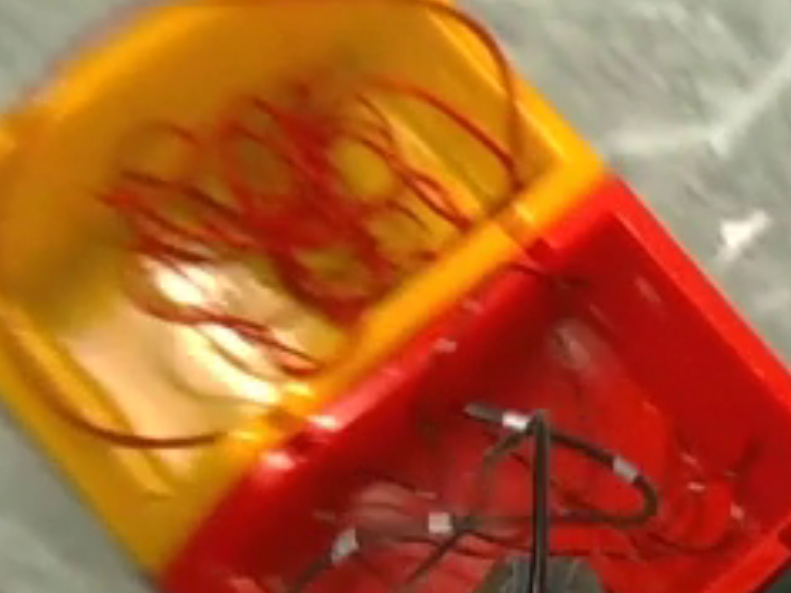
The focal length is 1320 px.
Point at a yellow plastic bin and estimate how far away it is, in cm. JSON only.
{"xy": [21, 269], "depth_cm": 41.4}
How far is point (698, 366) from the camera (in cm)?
41.7
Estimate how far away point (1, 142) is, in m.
0.364
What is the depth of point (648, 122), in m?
0.488
